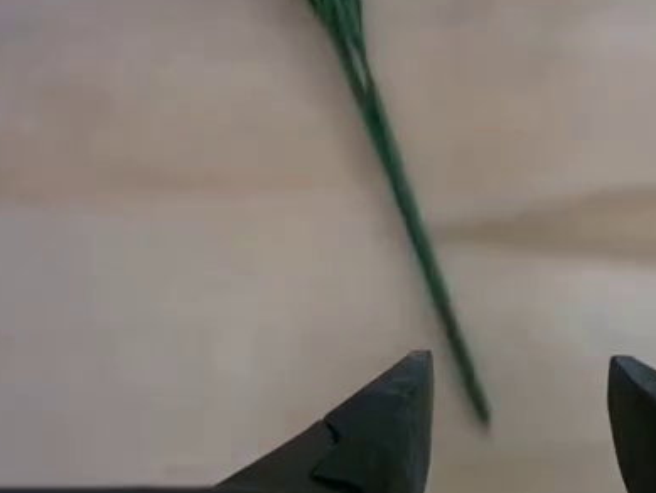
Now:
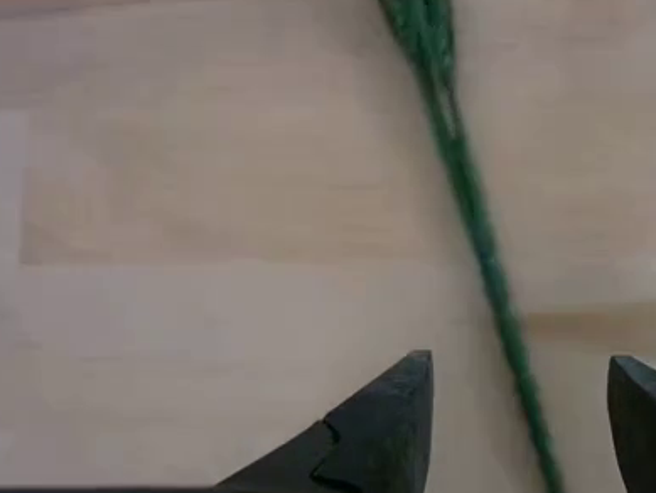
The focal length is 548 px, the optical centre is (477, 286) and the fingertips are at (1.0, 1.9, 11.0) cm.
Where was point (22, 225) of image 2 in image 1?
out of view
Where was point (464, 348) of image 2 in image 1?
[385, 258]
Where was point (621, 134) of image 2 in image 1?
[500, 83]
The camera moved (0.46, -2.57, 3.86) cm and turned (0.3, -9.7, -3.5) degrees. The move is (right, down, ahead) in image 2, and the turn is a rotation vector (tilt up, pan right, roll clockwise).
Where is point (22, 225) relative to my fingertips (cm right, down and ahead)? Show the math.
Same point in image 1: out of view, so can't triangulate
Depth by eye ≈ 14.8 cm
Right of the camera ≈ -12.5 cm
Down from the camera ≈ -1.7 cm
Offset = (right, down, depth) - fingertips = (-12.5, -1.7, 14.8) - (1.0, 1.9, 11.0) = (-13.5, -3.6, 3.8) cm
Would closing now pinch that exact spot? no
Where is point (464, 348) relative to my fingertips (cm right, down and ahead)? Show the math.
Same point in image 1: (385, 258)
Lens distortion: small
Without the rotation = (385, 258) rotated by (-0.3, 9.7, 3.5) degrees = (480, 259)
Shift in y = 259 - 348 = -89 px
Pixels from centre = 259 - 286 = -27 px
Depth = (focal length * move down - pixels from centre * move ahead) / shift = (548 * (-2.57) - (-27) * 3.86) / (-89) = (-1408.36 - (-104.22)) / (-89) = -1304.14 / (-89) = 14.7 cm
Right of the camera = (x - centre x) * depth / focal length = (464 - 477) * 14.7 / 548 = -0.3 cm
Down from the camera = (y - centre y) * depth / focal length = (348 - 286) * 14.7 / 548 = 1.7 cm
Offset = (right, down, depth) - fingertips = (-0.3, 1.7, 14.7) - (1.0, 1.9, 11.0) = (-1.3, -0.2, 3.7) cm
Would closing now pinch that exact spot? no
